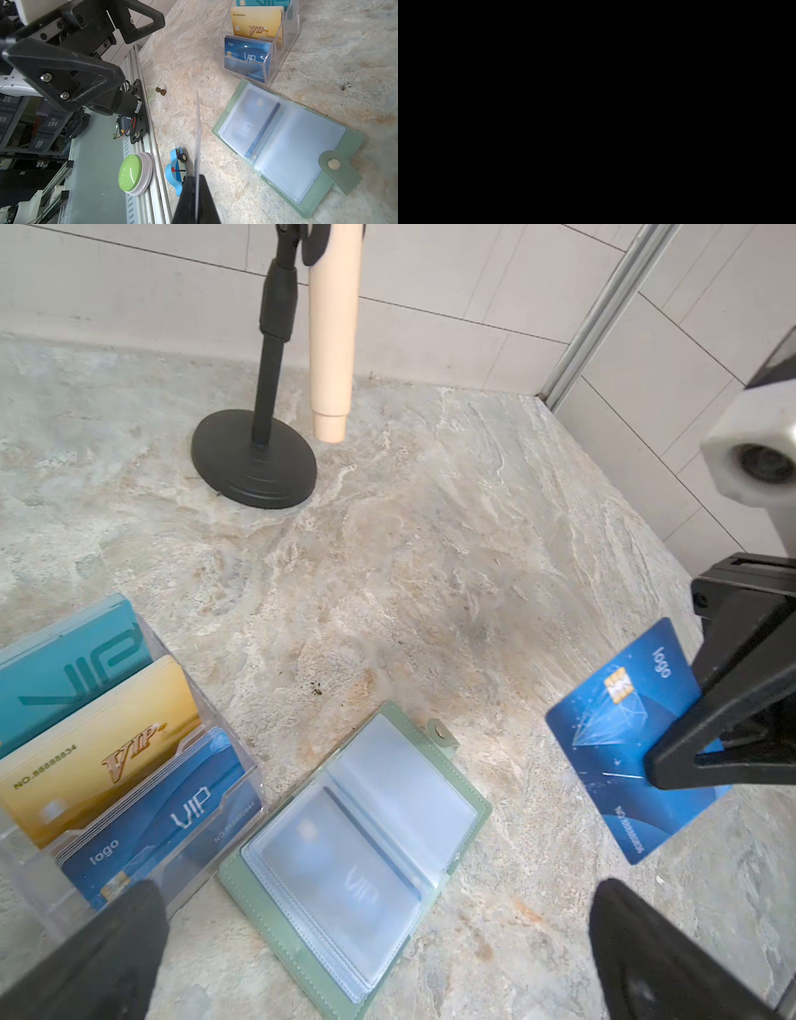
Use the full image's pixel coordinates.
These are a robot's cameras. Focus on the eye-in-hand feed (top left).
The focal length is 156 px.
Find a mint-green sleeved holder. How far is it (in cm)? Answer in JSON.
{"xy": [346, 179], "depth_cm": 14.9}
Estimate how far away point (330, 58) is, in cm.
20.5
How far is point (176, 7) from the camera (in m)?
0.534
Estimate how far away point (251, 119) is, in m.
0.236
